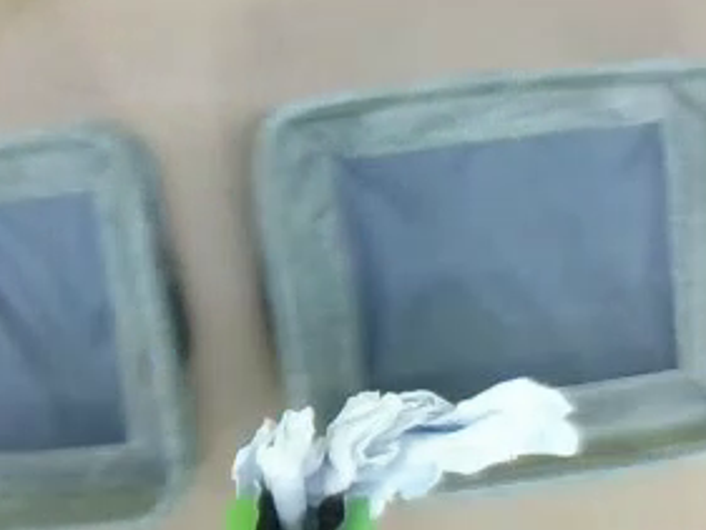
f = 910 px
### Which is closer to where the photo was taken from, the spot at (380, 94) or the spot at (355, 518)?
The spot at (355, 518).

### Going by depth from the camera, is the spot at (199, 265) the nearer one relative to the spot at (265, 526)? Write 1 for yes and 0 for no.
0

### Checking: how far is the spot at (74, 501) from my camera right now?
53 cm.

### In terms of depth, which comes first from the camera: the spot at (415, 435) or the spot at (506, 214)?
The spot at (415, 435).

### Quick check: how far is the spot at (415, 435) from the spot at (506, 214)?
41 cm.

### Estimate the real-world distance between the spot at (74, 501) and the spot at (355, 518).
44 cm.

